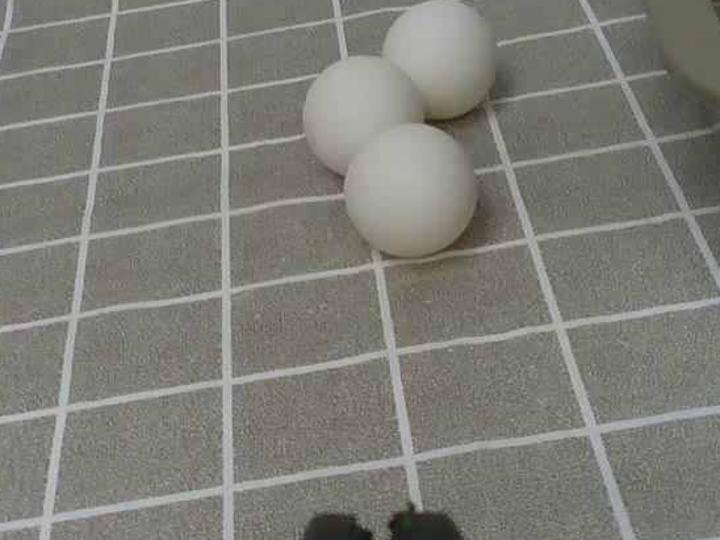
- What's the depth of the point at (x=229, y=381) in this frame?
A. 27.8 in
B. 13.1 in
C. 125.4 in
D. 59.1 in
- B. 13.1 in
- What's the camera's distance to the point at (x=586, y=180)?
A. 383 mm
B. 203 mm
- A. 383 mm
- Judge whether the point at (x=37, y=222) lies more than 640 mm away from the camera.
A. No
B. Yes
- A. No
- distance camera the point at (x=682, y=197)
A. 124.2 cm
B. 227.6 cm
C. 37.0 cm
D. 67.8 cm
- C. 37.0 cm
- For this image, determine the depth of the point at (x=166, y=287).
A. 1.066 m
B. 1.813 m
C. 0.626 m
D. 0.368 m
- D. 0.368 m
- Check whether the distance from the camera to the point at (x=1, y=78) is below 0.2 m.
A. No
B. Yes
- A. No
